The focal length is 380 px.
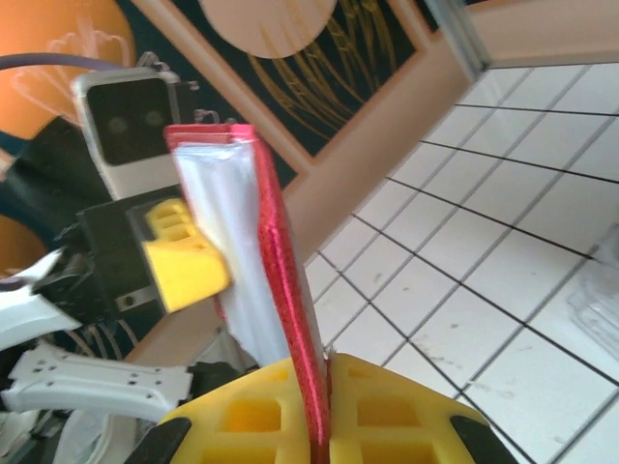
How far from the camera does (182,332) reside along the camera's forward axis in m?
0.799

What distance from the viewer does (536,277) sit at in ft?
1.420

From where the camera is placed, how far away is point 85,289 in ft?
0.973

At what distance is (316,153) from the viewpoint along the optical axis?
30.37 inches

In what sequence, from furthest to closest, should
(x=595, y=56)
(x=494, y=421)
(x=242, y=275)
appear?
(x=595, y=56)
(x=494, y=421)
(x=242, y=275)

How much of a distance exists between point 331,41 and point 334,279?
17.37 inches

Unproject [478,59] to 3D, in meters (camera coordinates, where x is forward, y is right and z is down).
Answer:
(0.801, 0.357, -0.373)

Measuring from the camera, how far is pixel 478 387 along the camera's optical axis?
40.0 centimetres

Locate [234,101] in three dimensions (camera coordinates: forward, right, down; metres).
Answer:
(0.683, -0.134, -0.240)

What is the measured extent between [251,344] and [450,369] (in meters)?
0.341

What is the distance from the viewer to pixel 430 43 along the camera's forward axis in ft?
2.545

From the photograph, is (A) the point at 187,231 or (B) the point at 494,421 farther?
(B) the point at 494,421

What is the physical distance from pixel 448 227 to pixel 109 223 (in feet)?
1.591

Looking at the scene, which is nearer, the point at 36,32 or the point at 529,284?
the point at 529,284

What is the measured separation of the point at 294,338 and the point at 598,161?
0.556 meters

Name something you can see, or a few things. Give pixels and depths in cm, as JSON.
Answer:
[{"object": "card holder", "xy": [280, 280], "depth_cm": 6.0}]

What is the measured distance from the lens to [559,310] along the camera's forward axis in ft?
1.292

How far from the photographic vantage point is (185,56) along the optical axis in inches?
24.86
